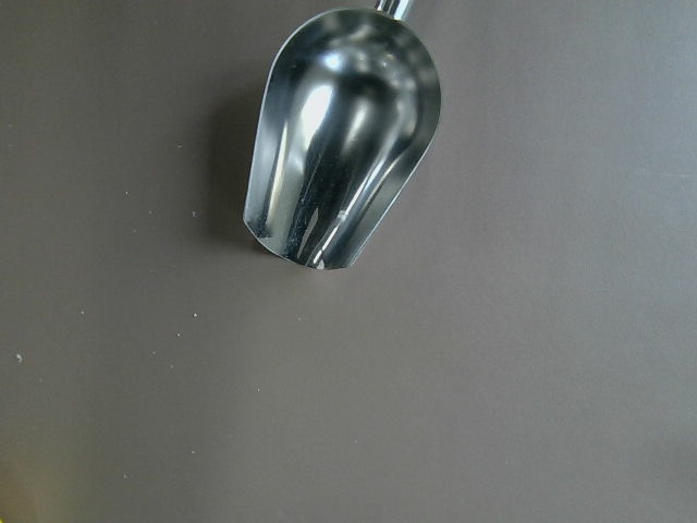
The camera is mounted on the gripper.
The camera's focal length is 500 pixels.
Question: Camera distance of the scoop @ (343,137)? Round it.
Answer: Around 30 cm.

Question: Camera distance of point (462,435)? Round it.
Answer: Around 33 cm.

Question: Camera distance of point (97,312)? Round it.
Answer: Around 32 cm.

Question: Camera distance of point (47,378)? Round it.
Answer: Around 32 cm.

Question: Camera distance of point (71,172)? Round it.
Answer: Around 32 cm.

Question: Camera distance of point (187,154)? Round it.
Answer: Around 32 cm.

